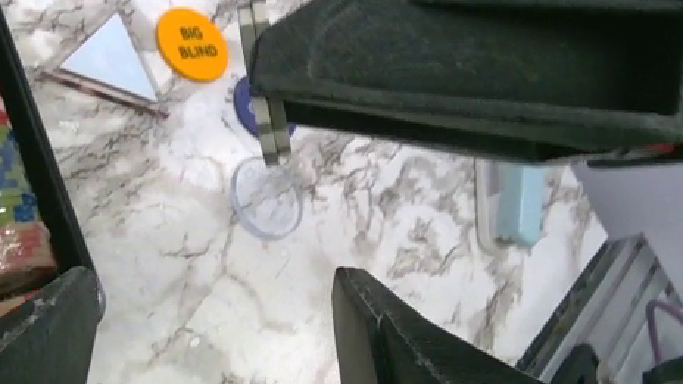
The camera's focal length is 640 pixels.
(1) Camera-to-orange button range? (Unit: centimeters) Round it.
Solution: 38
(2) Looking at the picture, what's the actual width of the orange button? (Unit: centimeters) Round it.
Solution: 5
